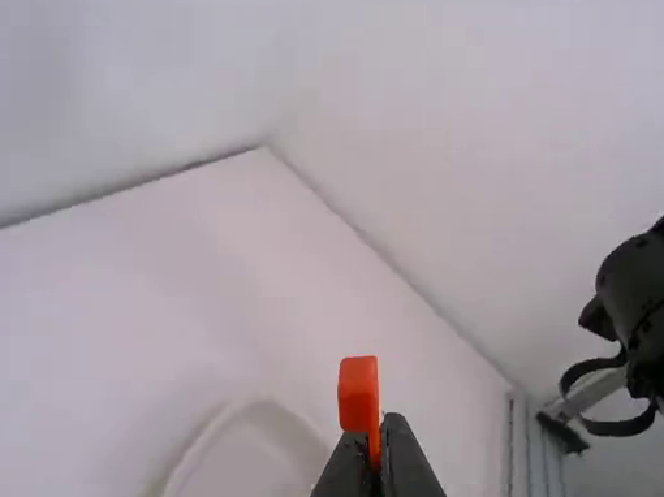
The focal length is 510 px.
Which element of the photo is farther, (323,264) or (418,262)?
(418,262)

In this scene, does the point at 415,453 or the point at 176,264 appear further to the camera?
the point at 176,264

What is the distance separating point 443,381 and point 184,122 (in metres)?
0.56

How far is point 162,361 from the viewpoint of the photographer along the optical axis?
51.9cm

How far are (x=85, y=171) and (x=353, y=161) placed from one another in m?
0.51

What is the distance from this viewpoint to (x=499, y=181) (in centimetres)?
89.0

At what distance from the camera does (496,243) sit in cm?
92.3

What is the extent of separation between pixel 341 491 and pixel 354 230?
37.59 inches

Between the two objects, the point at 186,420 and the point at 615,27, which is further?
the point at 615,27

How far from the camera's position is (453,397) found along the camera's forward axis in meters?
0.83

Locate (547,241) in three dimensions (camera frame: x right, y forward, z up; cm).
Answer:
(38.9, 88.8, 1.3)

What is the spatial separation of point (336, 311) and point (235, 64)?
0.38m

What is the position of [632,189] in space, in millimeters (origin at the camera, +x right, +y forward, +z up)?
(504, 814, 100)

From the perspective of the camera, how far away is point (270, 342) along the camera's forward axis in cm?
63.8

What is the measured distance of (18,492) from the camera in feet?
1.21

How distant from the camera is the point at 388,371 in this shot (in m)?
0.76

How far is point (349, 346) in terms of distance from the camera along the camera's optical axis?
0.74 m
